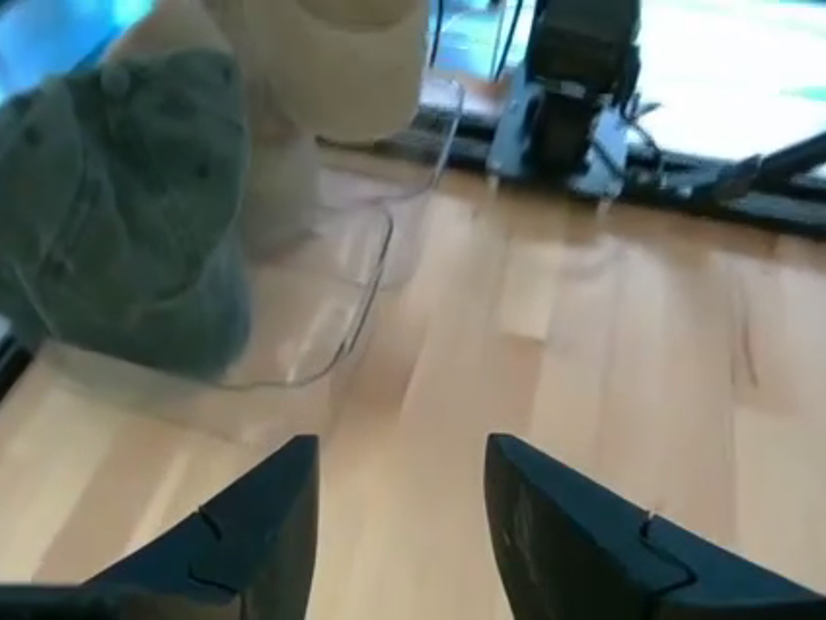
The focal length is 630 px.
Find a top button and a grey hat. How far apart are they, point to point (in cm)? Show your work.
Top button: pixel (115, 77), depth ~ 35.4 cm
Grey hat: pixel (76, 213), depth ~ 34.8 cm
Offset in the image plane ~ 8.1 cm
Depth offset = 35.4 - 34.8 = 0.6 cm
Straight-line distance = sqrt(offset in the image plane**2 + depth offset**2) = sqrt(8.1**2 + 0.6**2) = 8.1 cm
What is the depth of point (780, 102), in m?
0.702
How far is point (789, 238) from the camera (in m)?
0.572
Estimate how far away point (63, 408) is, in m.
0.473
